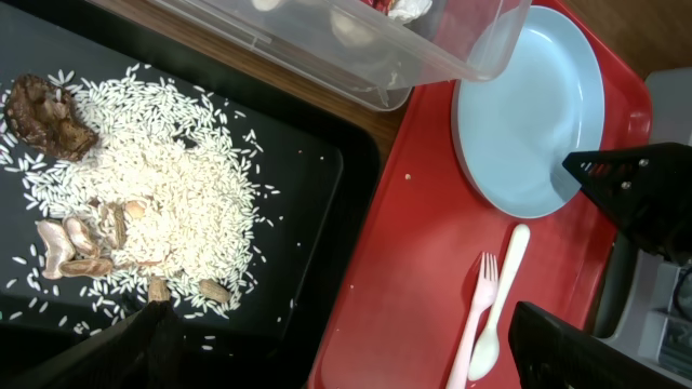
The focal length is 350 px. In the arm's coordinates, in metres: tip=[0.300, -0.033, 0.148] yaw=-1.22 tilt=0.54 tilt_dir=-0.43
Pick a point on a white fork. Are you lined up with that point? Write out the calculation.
White fork: pixel (487, 286)
Going straight down, the gripper lands at: (255, 227)
Gap right in the image: about 0.211 m
Gap up in the image: about -0.069 m
Image right, in the arm's axes = (cos(yaw), sin(yaw)) = (cos(-1.22), sin(-1.22)) = (0.344, -0.939)
Image up, in the arm's axes = (-sin(yaw), cos(yaw)) = (0.939, 0.344)
Move = gap right * image right + gap up * image up = 0.211 * (0.344, -0.939) + (-0.069) * (0.939, 0.344) = (0.008, -0.222) m
Goal = tip + move = (0.300, -0.033) + (0.008, -0.222) = (0.308, -0.255) m
Distance to move = sqrt(0.008^2 + (-0.222)^2) = 0.222 m
Lined up (within 0.02 m)? 0.222 >= 0.02, so no
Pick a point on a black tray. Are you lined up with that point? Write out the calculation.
Black tray: pixel (320, 160)
Going straight down, the gripper lands at: (255, 227)
Gap right in the image: about 0.046 m
Gap up in the image: about 0.046 m
Image right, in the arm's axes = (cos(yaw), sin(yaw)) = (cos(-1.22), sin(-1.22)) = (0.344, -0.939)
Image up, in the arm's axes = (-sin(yaw), cos(yaw)) = (0.939, 0.344)
Move = gap right * image right + gap up * image up = 0.046 * (0.344, -0.939) + 0.046 * (0.939, 0.344) = (0.059, -0.027) m
Goal = tip + move = (0.300, -0.033) + (0.059, -0.027) = (0.359, -0.060) m
Distance to move = sqrt(0.059^2 + (-0.027)^2) = 0.065 m
Lined up (within 0.02 m)? 0.065 >= 0.02, so no
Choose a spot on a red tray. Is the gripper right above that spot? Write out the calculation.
Red tray: pixel (393, 335)
Going straight down, the gripper lands at: (255, 227)
Gap right in the image: about 0.113 m
Gap up in the image: about -0.100 m
Image right, in the arm's axes = (cos(yaw), sin(yaw)) = (cos(-1.22), sin(-1.22)) = (0.344, -0.939)
Image up, in the arm's axes = (-sin(yaw), cos(yaw)) = (0.939, 0.344)
Move = gap right * image right + gap up * image up = 0.113 * (0.344, -0.939) + (-0.100) * (0.939, 0.344) = (-0.055, -0.141) m
Goal = tip + move = (0.300, -0.033) + (-0.055, -0.141) = (0.245, -0.174) m
Distance to move = sqrt((-0.055)^2 + (-0.141)^2) = 0.151 m
Lined up (within 0.02 m)? 0.151 >= 0.02, so no
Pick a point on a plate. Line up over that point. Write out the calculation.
Plate: pixel (527, 117)
Going straight down, the gripper lands at: (255, 227)
Gap right in the image: about 0.253 m
Gap up in the image: about 0.091 m
Image right, in the arm's axes = (cos(yaw), sin(yaw)) = (cos(-1.22), sin(-1.22)) = (0.344, -0.939)
Image up, in the arm's axes = (-sin(yaw), cos(yaw)) = (0.939, 0.344)
Move = gap right * image right + gap up * image up = 0.253 * (0.344, -0.939) + 0.091 * (0.939, 0.344) = (0.172, -0.206) m
Goal = tip + move = (0.300, -0.033) + (0.172, -0.206) = (0.472, -0.239) m
Distance to move = sqrt(0.172^2 + (-0.206)^2) = 0.268 m
Lined up before the move (within 0.02 m)? 0.268 >= 0.02, so no
